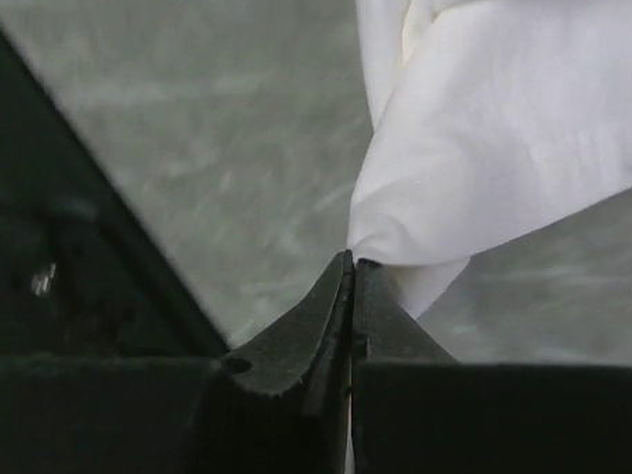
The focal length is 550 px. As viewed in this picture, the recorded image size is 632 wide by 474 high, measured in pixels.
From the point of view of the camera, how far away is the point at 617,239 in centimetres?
23.5

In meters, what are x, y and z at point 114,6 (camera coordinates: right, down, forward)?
(-0.084, -0.097, 0.231)

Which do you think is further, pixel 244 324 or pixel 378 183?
pixel 244 324

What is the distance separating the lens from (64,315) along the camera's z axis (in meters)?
0.298

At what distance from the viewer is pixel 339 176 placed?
0.245 m

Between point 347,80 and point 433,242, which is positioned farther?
point 347,80

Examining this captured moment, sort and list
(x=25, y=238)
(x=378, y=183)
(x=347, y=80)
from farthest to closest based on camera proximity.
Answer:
(x=25, y=238)
(x=347, y=80)
(x=378, y=183)

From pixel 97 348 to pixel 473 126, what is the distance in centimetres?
22.6

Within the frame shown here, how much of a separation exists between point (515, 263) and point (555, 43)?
10.5 centimetres

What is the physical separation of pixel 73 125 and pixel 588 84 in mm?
223

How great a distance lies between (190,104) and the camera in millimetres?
243

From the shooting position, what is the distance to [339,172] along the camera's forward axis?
0.244 m

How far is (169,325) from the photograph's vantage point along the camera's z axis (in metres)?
0.292

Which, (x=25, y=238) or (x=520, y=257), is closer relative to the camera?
(x=520, y=257)

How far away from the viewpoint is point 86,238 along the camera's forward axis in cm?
27.9

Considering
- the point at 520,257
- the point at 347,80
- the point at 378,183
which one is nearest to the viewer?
the point at 378,183

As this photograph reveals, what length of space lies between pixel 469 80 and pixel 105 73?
0.159 metres

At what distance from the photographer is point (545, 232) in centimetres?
23.9

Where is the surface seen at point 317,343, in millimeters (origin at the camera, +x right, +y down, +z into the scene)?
(0, 17, 87)

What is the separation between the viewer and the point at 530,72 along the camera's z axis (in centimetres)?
18.8

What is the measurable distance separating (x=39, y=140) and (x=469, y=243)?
0.201 metres

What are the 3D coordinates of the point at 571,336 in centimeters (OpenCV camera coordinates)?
(12.6, 5.0, 26.0)

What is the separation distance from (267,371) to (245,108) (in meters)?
0.183
